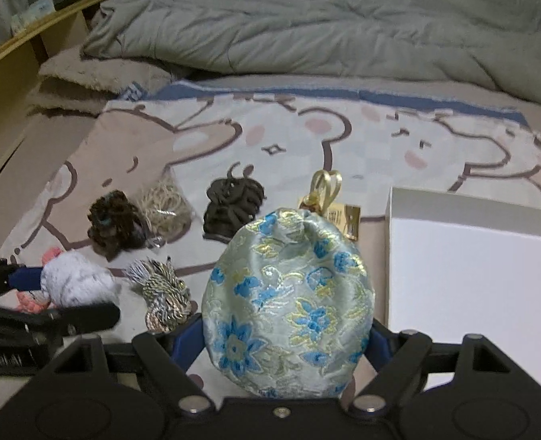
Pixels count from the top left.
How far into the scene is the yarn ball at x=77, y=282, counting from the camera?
0.151 meters.
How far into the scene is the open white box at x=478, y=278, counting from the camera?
0.274 meters.
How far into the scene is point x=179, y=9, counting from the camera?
0.640 meters.
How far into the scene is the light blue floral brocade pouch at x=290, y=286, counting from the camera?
0.118 meters.
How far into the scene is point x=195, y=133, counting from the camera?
0.510 meters.
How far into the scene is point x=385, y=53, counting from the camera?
0.609 meters.
